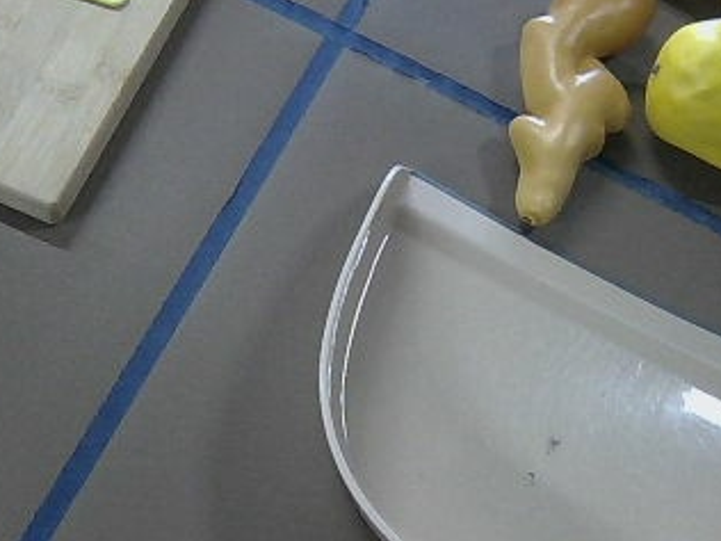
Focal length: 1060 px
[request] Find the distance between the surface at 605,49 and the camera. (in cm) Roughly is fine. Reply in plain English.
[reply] The surface at 605,49 lies at roughly 50 cm from the camera.
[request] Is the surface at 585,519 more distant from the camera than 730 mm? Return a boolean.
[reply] False
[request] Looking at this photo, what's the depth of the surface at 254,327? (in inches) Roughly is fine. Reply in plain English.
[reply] Looking through the camera, the surface at 254,327 is about 17 in away.
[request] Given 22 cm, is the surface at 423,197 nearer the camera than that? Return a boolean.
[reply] False
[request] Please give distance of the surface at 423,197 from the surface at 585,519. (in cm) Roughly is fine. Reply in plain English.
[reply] Straight-line distance, the surface at 423,197 to the surface at 585,519: 15 cm.
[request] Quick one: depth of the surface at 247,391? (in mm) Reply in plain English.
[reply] From the lens, the surface at 247,391 is about 421 mm away.
